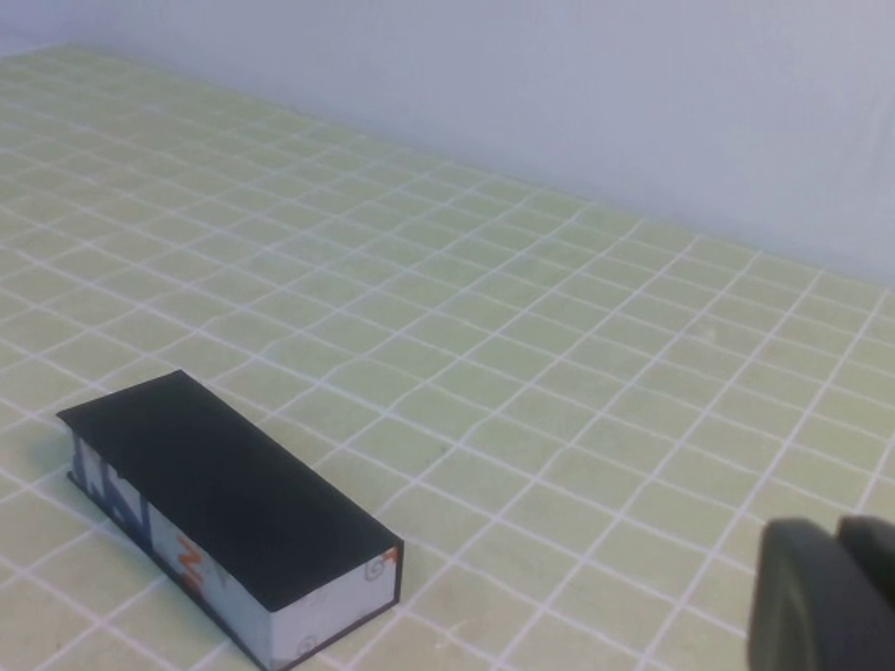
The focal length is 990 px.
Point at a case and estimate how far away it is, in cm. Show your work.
Position in the image: (234, 517)
Opposite edges: (166, 569), (285, 450)
Size in pixels = √((285 - 166)² + (569 - 450)²) = 168 px
True size ≈ 7.3 cm
Depth = focal length · true size / size in pixels = 990 · 7.3 / 168 = 43.0 cm
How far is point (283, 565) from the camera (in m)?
0.396
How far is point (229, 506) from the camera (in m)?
0.424
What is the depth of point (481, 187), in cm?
84.3
